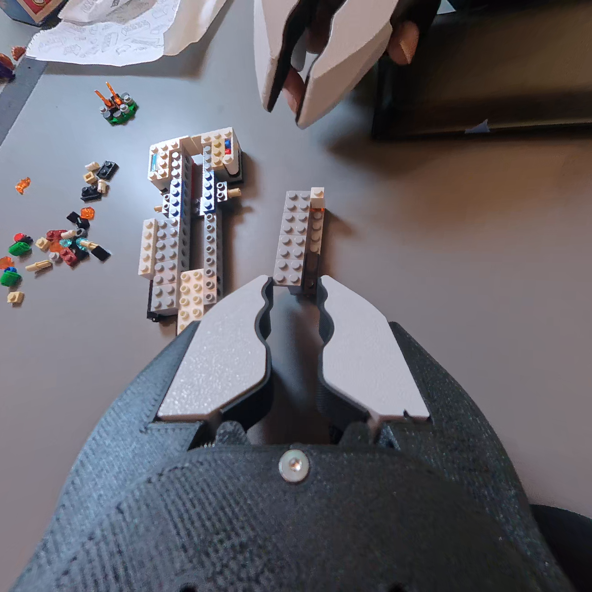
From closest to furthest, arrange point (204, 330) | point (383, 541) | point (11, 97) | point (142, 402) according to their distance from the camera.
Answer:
point (383, 541), point (142, 402), point (204, 330), point (11, 97)

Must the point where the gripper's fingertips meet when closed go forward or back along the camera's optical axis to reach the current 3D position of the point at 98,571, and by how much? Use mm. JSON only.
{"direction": "back", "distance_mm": 107}

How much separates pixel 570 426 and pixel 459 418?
10.1 cm

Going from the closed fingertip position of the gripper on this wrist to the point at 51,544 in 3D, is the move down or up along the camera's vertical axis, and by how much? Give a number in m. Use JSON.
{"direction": "down", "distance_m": 0.052}

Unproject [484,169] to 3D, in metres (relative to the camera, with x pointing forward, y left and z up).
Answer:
(0.159, -0.120, 0.081)

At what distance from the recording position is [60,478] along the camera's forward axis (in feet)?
0.467

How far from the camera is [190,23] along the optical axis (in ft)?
0.774

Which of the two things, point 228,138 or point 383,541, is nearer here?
point 383,541

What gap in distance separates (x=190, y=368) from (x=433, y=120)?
20.4 cm

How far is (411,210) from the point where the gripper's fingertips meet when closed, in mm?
88

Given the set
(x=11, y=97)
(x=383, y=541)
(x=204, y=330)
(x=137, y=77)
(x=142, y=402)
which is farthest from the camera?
(x=11, y=97)

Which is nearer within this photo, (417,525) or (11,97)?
(417,525)

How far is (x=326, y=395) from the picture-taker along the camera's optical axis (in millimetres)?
72

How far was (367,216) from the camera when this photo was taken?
0.163 metres

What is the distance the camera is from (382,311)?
5.62 inches

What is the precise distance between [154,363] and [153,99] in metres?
0.278

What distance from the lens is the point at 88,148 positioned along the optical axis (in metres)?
0.230

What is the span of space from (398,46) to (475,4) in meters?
0.138

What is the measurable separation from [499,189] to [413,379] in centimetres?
15.1

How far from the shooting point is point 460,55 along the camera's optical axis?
17.0 cm

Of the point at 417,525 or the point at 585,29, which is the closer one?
the point at 417,525

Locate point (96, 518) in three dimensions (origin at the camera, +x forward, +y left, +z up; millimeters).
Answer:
(46, 37, -41)

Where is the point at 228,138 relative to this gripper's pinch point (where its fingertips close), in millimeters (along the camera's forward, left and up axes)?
(33, 48, 103)

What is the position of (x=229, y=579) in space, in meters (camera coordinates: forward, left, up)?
(0.037, 0.010, -0.042)

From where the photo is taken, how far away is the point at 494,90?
15.9cm

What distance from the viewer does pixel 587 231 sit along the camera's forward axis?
0.449ft

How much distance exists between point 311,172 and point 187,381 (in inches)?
6.45
